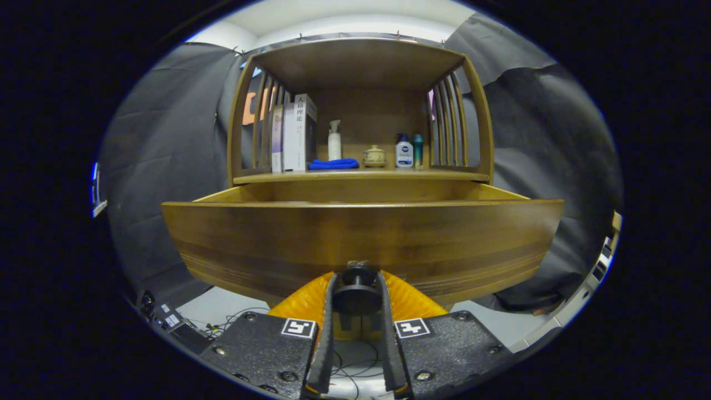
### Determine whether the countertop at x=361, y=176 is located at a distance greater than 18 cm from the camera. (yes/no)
Yes

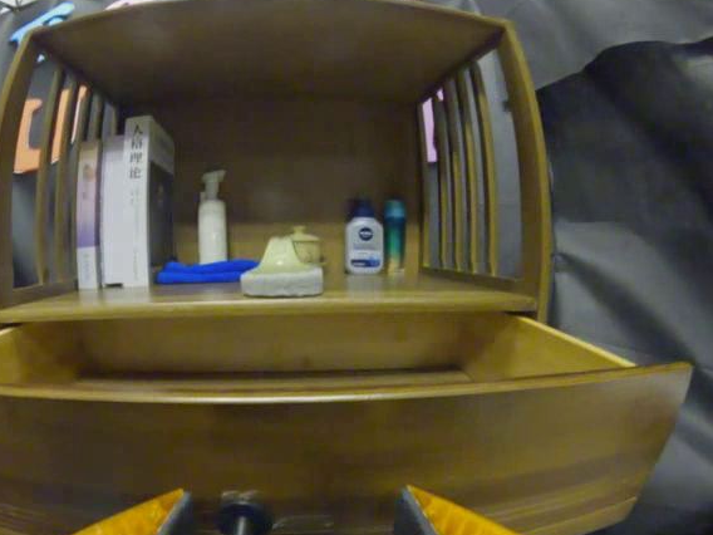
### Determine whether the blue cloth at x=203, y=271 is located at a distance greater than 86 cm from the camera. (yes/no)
No

